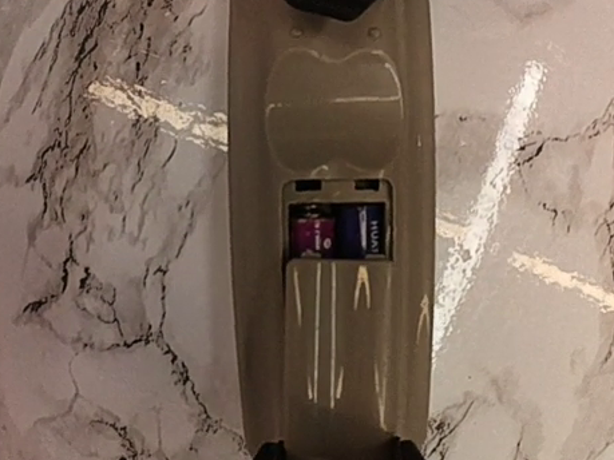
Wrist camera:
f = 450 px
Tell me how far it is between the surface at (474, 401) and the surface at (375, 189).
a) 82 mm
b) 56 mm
a
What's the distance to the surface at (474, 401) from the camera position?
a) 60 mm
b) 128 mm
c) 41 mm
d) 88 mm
b
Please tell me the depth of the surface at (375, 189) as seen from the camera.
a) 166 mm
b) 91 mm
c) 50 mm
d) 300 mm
b
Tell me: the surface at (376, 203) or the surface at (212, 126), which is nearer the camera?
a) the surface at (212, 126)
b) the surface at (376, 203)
b
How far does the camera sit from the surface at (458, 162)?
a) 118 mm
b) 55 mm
a
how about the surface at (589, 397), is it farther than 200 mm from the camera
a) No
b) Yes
a
